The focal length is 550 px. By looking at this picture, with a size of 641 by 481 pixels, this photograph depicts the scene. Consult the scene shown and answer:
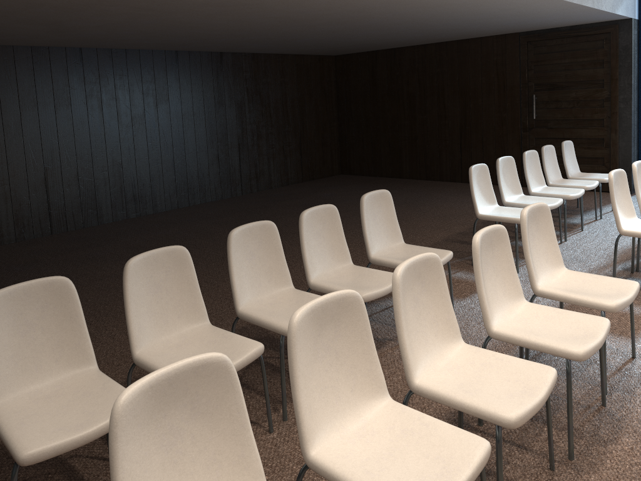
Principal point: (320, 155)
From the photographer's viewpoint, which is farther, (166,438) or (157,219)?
(157,219)

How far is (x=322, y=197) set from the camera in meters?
8.90

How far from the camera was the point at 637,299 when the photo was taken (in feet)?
13.2

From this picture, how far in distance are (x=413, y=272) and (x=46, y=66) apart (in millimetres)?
6467

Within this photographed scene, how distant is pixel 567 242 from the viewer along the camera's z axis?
5599 millimetres

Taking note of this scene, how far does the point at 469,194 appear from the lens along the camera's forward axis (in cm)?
847

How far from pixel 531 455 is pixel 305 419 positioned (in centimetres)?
124

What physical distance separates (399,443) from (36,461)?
1.21 meters

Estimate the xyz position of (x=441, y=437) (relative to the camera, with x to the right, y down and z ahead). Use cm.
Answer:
(39, 92, 179)

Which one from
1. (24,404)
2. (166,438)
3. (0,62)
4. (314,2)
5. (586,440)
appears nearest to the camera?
(166,438)

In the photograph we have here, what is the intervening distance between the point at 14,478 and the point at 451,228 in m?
5.23

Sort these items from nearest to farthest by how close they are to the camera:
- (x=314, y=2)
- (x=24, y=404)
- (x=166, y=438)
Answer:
(x=166, y=438), (x=24, y=404), (x=314, y=2)

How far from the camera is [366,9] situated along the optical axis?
556 cm

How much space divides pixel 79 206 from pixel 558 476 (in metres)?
6.81

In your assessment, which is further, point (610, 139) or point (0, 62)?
point (610, 139)

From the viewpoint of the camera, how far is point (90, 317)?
4.27m

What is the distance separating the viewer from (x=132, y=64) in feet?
26.3

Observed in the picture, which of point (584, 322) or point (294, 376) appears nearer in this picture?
point (294, 376)

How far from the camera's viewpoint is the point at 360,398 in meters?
1.97

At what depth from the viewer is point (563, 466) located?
230 centimetres

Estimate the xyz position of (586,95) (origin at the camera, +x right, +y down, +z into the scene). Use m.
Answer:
(3.91, -0.89, 8.07)

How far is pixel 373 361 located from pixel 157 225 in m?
5.99

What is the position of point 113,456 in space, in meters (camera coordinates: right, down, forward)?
(-0.50, 0.72, 1.32)
